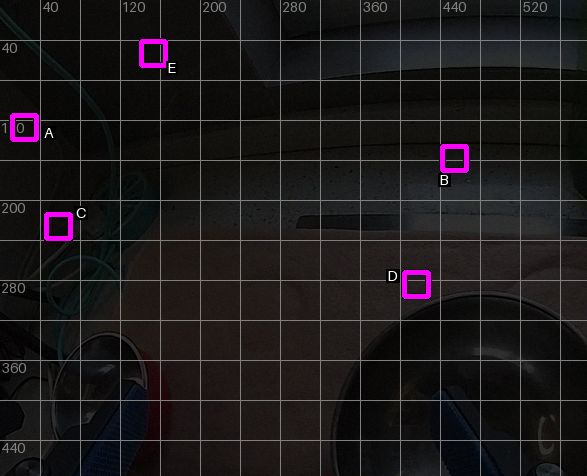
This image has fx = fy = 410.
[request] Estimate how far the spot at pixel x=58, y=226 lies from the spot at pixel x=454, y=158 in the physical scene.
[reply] about 19.9 inches
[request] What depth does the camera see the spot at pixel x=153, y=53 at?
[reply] about 15.7 inches
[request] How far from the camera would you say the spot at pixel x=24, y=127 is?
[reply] about 19.3 inches
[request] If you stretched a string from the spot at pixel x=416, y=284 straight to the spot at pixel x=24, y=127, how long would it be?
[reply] about 22.0 inches
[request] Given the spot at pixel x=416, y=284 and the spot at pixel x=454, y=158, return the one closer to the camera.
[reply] the spot at pixel x=416, y=284
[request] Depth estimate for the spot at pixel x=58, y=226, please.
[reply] about 19.8 inches
